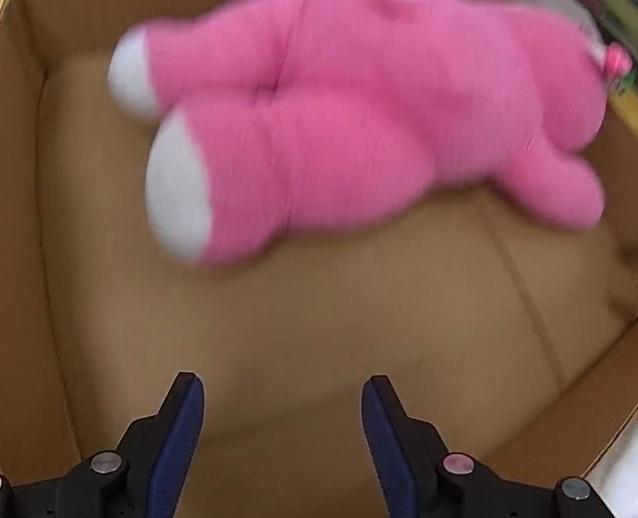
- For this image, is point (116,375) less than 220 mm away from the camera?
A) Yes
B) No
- A
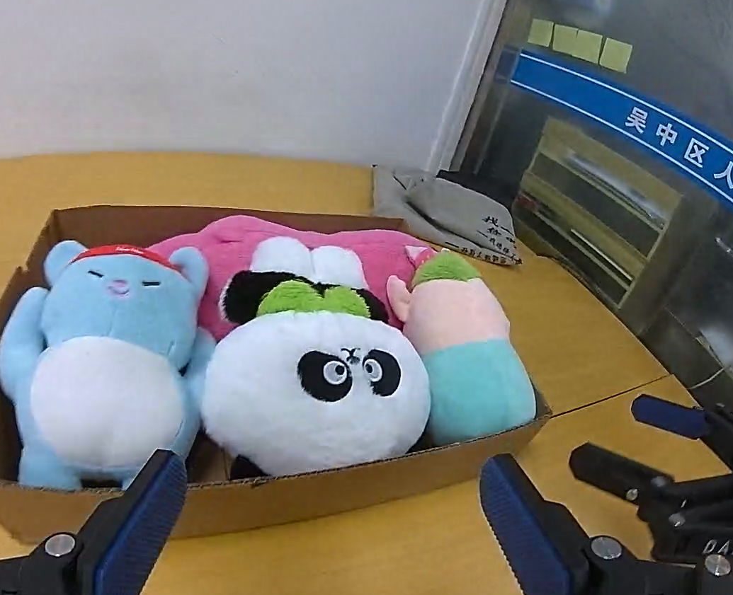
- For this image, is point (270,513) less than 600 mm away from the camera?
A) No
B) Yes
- B
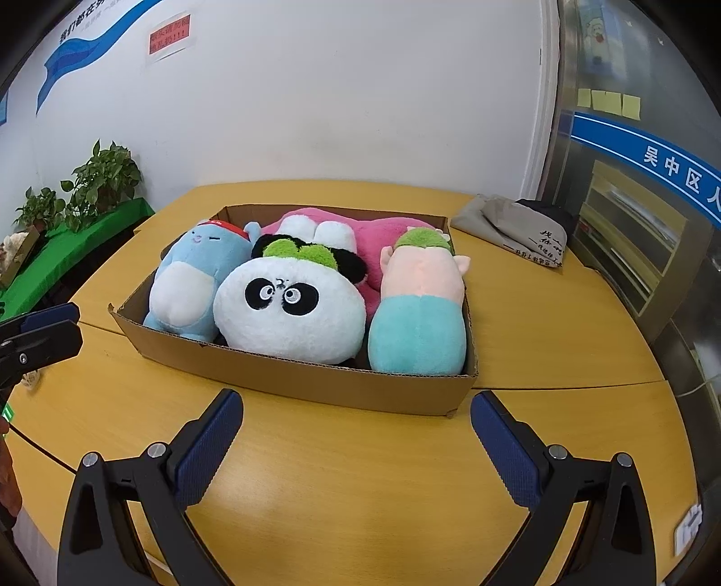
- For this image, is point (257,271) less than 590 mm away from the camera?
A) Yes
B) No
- A
